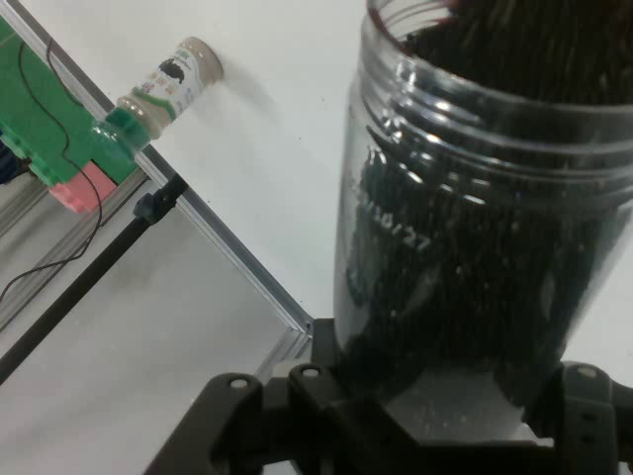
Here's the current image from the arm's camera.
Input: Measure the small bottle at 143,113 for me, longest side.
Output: 10.7cm
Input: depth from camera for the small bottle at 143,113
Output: 42.8cm
